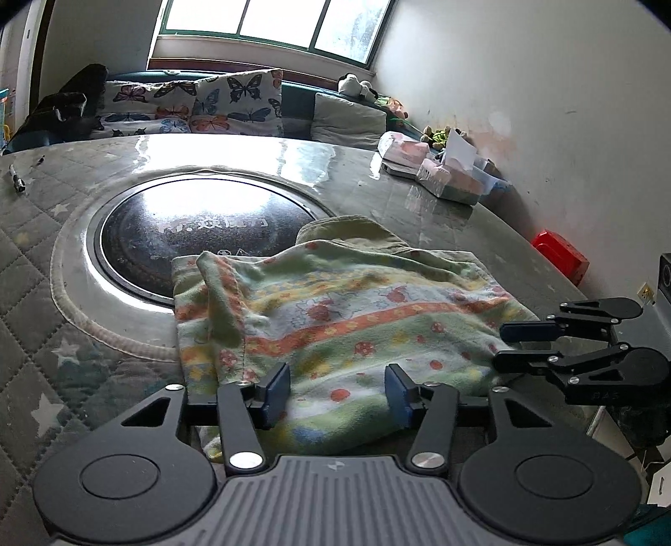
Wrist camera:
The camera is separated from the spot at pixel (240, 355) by 0.16 meters.
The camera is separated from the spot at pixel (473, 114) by 1.82 meters.
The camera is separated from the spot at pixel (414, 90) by 2.20 meters.
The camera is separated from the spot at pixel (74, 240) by 0.20 meters.
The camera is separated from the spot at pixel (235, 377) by 0.15 meters.
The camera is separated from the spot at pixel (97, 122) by 1.08 meters.
